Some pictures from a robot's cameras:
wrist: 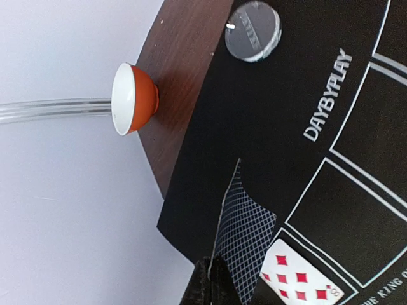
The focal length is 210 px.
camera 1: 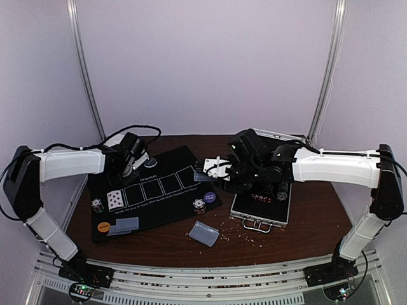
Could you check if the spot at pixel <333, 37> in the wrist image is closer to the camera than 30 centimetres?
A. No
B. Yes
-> B. Yes
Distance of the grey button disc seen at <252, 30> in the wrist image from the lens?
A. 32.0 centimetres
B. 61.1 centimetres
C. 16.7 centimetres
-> C. 16.7 centimetres
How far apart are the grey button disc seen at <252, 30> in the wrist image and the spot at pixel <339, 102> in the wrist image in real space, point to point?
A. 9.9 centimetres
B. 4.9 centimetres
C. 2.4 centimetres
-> A. 9.9 centimetres
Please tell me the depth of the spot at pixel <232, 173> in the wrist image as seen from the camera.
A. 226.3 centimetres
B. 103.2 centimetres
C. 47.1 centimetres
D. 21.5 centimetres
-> D. 21.5 centimetres
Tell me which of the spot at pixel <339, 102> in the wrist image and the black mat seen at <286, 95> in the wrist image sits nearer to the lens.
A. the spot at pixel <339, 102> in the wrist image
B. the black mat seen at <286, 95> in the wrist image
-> A. the spot at pixel <339, 102> in the wrist image
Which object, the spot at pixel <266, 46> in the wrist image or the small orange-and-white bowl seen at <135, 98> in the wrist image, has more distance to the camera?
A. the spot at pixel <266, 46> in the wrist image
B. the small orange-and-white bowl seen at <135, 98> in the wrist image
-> B. the small orange-and-white bowl seen at <135, 98> in the wrist image
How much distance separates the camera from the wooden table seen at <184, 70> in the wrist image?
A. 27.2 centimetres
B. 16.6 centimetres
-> A. 27.2 centimetres
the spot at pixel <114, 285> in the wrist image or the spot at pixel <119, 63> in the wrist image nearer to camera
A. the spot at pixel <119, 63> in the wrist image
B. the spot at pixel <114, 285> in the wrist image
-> B. the spot at pixel <114, 285> in the wrist image
